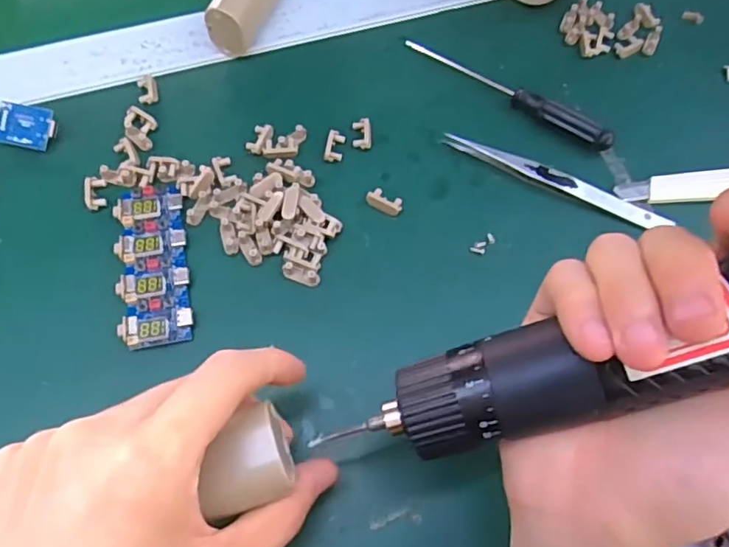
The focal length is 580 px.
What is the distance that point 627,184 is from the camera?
31.7cm

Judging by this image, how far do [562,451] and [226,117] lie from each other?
24.8 centimetres

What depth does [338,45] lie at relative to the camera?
352 mm

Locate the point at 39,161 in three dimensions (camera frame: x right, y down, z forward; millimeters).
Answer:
(-176, -61, 311)

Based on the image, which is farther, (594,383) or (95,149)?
(95,149)

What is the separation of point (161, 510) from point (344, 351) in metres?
0.133

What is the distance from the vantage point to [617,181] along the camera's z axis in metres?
0.318

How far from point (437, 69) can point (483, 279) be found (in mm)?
140

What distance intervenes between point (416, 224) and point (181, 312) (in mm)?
126

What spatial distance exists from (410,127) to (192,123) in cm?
12.3

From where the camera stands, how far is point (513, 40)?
0.360 metres

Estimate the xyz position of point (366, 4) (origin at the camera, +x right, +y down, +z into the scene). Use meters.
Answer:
(0.001, -0.171, 0.365)

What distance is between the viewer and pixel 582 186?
31.1cm

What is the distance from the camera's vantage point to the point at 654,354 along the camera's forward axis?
0.164 m

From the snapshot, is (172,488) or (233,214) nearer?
(172,488)

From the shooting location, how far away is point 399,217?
1.002ft

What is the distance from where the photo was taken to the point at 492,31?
1.187ft

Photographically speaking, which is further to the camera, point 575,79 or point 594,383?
point 575,79

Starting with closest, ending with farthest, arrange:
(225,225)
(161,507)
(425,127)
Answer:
(161,507) < (225,225) < (425,127)

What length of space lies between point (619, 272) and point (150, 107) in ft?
0.877

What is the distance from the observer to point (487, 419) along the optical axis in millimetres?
184

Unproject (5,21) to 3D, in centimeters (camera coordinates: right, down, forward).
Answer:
(-26.3, -18.5, 42.1)

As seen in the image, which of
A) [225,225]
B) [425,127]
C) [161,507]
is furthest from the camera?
[425,127]
